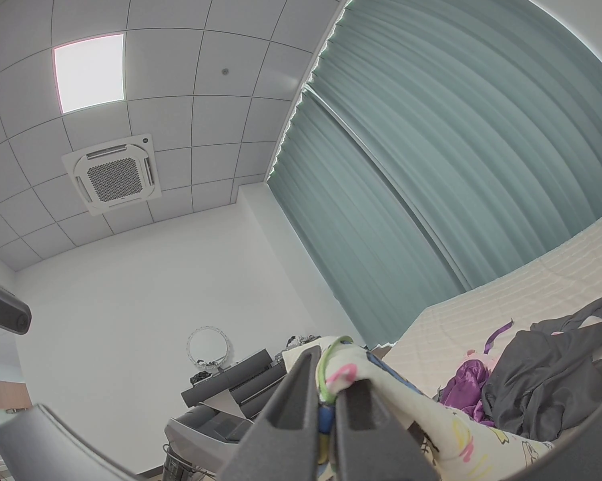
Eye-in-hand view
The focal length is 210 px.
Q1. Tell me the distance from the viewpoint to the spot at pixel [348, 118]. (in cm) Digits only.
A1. 171.8

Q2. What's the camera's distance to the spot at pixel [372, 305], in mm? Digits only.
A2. 2166

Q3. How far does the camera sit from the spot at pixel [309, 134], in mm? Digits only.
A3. 2199

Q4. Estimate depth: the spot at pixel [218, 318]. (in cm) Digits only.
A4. 234.0

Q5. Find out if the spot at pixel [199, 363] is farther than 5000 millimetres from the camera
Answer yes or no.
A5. No

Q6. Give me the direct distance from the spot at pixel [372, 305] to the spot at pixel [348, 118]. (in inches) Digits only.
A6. 77.2

